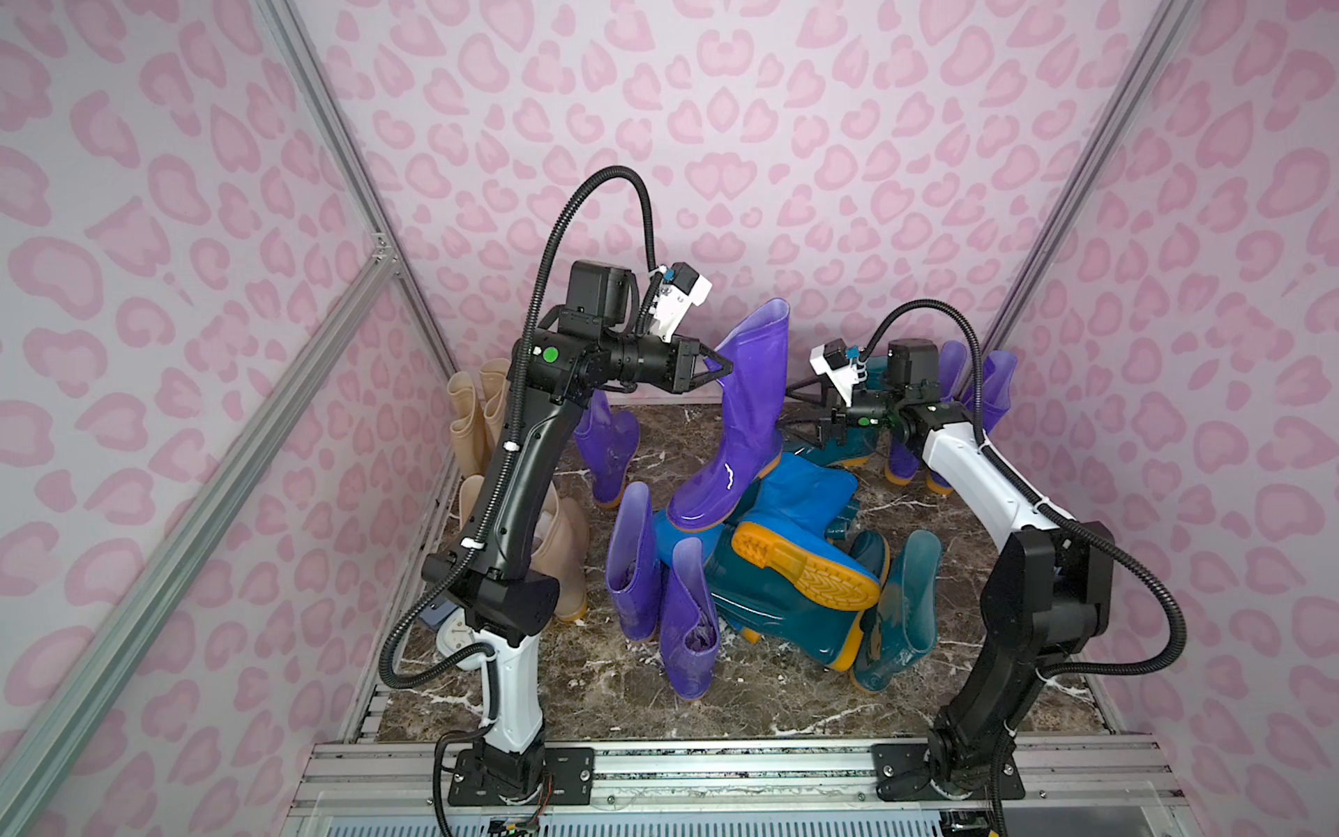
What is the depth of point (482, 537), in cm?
48.2
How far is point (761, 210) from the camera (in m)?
0.940
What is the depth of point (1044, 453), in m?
1.014
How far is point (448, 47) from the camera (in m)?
0.756
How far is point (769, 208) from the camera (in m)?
0.934
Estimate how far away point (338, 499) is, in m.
0.846
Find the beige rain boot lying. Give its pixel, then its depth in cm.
(471, 486), 76.7 cm
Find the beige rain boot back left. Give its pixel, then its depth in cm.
(468, 427), 83.8 cm
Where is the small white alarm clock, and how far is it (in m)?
(455, 630), 0.867 m
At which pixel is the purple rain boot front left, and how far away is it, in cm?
(634, 577), 66.5 cm
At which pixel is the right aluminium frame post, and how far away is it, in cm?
(1085, 191), 86.6 cm
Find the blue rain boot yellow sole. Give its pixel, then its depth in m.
(796, 502), 0.916 m
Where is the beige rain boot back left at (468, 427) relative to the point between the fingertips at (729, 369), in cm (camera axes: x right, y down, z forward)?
-40.7, 7.0, 16.3
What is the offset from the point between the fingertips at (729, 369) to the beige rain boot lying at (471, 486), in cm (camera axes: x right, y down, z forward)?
-37.3, 15.9, 9.1
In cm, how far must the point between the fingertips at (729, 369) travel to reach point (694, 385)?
6.5
